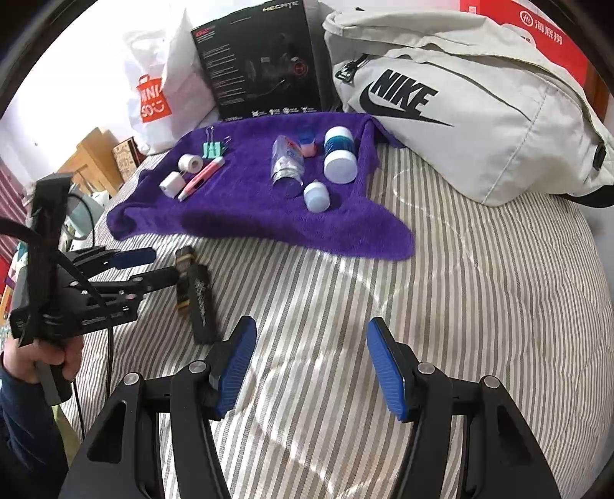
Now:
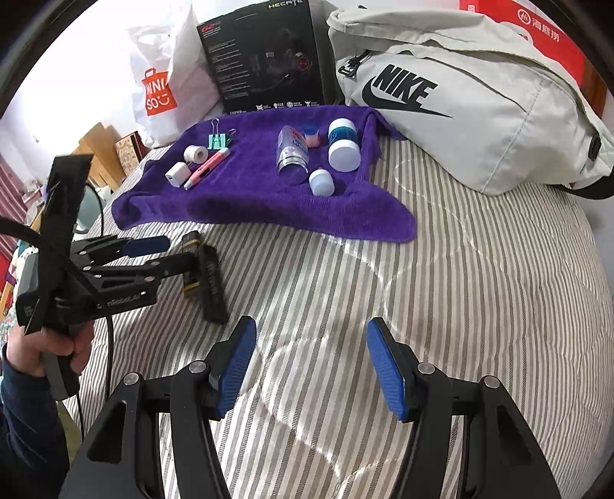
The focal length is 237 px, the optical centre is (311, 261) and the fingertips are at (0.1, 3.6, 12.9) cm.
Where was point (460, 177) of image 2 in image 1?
[461, 188]
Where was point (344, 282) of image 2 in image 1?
[339, 301]
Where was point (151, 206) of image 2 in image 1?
[145, 218]
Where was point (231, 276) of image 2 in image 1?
[225, 291]
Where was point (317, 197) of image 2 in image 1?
[311, 213]
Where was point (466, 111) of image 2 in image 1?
[467, 120]
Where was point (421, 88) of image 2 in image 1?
[421, 95]
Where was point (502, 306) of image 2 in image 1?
[501, 325]
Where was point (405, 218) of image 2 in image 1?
[403, 235]
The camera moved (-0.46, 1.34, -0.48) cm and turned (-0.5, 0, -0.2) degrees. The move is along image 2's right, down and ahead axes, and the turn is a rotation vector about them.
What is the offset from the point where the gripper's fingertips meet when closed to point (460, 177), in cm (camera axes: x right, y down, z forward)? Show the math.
Same point in image 1: (461, 188)
Lens distortion: too large to triangulate
Estimated depth ~ 21.7 cm
Right of the camera ~ 16.8 cm
Down from the camera ~ -9.5 cm
Offset = (right, down, depth) - fingertips = (16.8, -9.5, 21.7) - (0.1, 3.6, 12.9) = (16.7, -13.1, 8.8) cm
Would the fingertips close on that exact spot? no
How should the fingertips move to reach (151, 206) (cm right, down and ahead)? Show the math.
Same point in image 1: (145, 218)
Lens distortion: too large to triangulate
Estimated depth ~ 25.0 cm
Right of the camera ~ -20.9 cm
Down from the camera ~ -7.1 cm
Offset = (right, down, depth) - fingertips = (-20.9, -7.1, 25.0) - (0.1, 3.6, 12.9) = (-21.0, -10.7, 12.1) cm
Would the fingertips close on that exact spot? no
